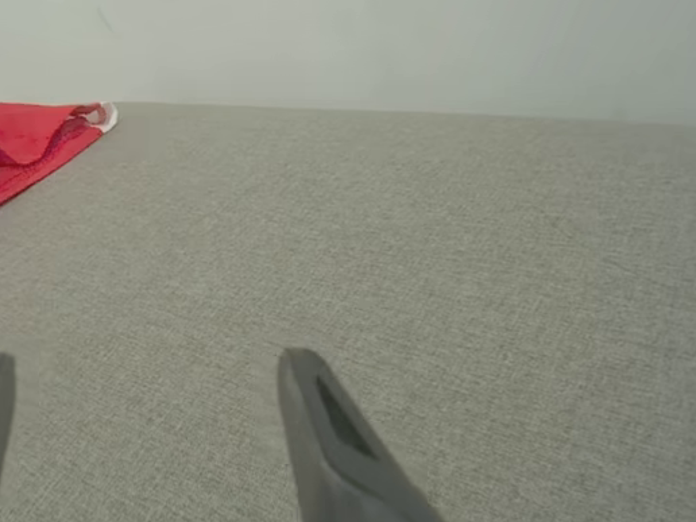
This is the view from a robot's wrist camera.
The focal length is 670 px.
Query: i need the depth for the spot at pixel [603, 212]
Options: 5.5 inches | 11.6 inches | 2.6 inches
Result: 11.6 inches
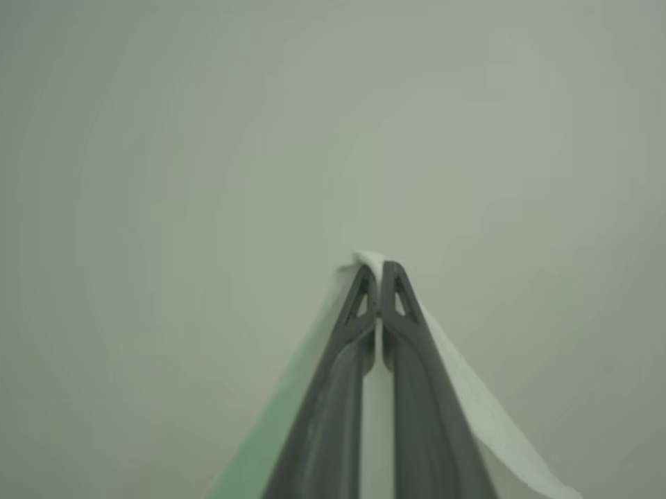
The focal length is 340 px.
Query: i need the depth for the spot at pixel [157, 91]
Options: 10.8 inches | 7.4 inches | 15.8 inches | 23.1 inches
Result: 15.8 inches
